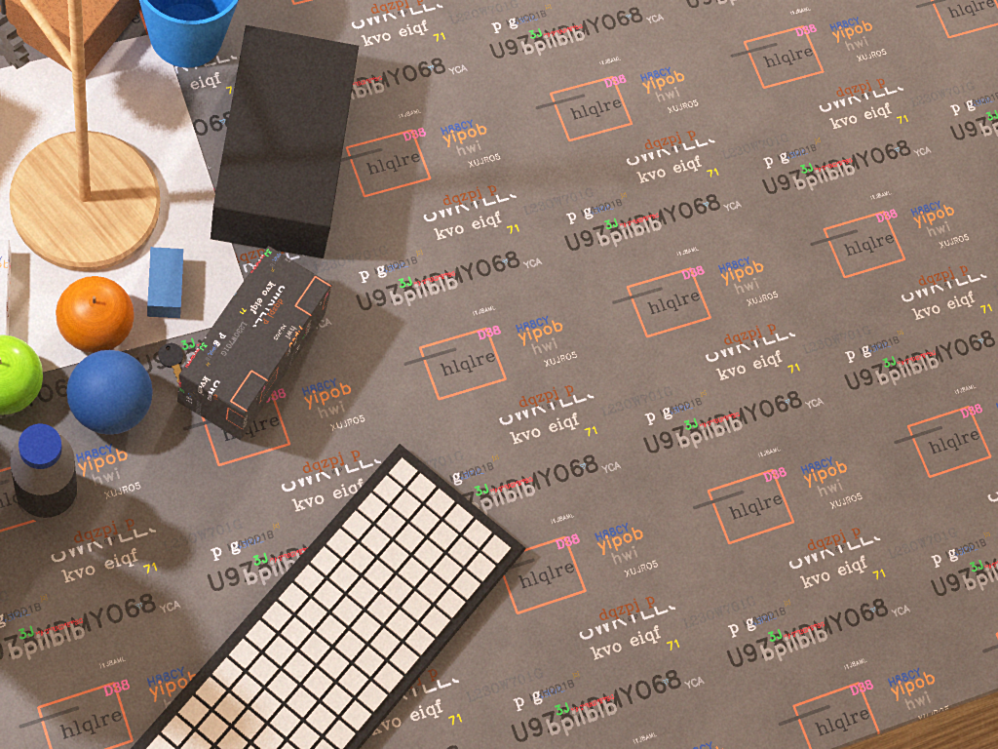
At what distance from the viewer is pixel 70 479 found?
1.57m

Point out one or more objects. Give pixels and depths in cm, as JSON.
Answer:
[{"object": "box", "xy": [284, 141], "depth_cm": 169.6}, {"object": "block", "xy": [165, 282], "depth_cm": 168.7}]

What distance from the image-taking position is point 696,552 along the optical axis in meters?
1.71

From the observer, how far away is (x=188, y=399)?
1662mm

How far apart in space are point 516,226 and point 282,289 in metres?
0.23

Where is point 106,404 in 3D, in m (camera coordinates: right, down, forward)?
(-0.296, 0.022, 1.613)

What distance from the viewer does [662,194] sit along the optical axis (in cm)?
181.2

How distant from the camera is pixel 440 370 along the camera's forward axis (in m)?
1.73

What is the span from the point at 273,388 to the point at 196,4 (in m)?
0.35

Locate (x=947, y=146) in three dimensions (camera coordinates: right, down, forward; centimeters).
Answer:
(39.3, -19.9, 187.1)

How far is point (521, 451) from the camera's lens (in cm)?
171.8

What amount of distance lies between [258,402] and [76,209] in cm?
22.2

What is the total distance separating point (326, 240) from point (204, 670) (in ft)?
1.16

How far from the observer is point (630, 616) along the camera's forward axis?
5.537ft

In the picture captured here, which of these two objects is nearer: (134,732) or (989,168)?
(134,732)

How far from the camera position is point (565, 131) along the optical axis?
1816mm
